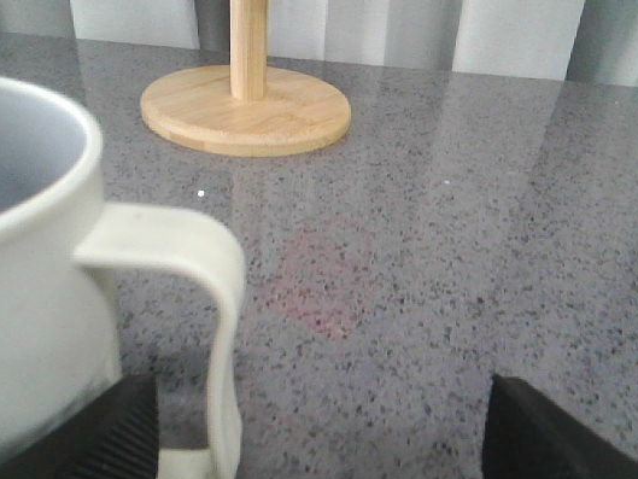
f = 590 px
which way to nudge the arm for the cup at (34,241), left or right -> left
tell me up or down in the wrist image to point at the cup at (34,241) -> up
